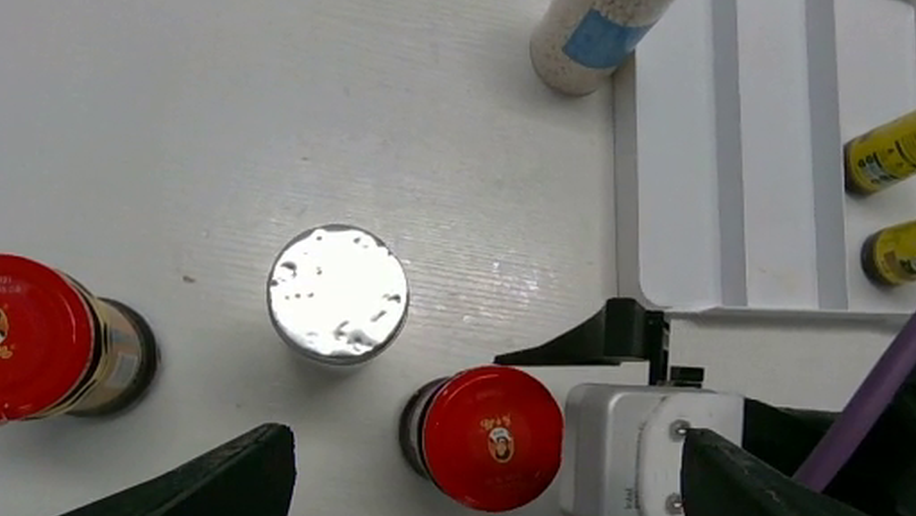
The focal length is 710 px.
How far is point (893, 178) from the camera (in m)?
0.496
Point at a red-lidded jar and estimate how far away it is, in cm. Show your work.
Location: (43, 348)
Edge pixels: (54, 269), (54, 414)
Size in the image = 414 − 269 = 145 px
Actual size ≈ 5.9 cm
Distance from the camera = focal length × actual size / size in the image = 710 × 5.9 / 145 = 28.9 cm
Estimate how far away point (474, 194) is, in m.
0.462
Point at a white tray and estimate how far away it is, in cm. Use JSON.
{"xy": [795, 47], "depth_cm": 52.9}
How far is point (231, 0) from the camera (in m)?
0.430
